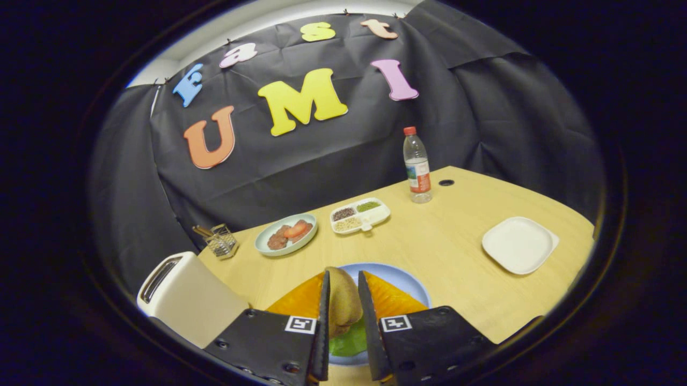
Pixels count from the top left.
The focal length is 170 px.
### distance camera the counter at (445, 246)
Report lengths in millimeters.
The counter at (445, 246) sits 266 mm from the camera.

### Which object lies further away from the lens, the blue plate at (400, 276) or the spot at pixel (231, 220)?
Looking at the blue plate at (400, 276) and the spot at pixel (231, 220), the one further back is the spot at pixel (231, 220).

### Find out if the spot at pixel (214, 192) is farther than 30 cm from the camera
Yep.

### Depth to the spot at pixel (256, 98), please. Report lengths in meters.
From the lens, the spot at pixel (256, 98) is about 0.600 m away.

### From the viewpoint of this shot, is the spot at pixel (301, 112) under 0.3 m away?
Nope.

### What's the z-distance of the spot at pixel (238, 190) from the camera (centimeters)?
Relative to the camera, the spot at pixel (238, 190) sits at a depth of 68.5 cm.

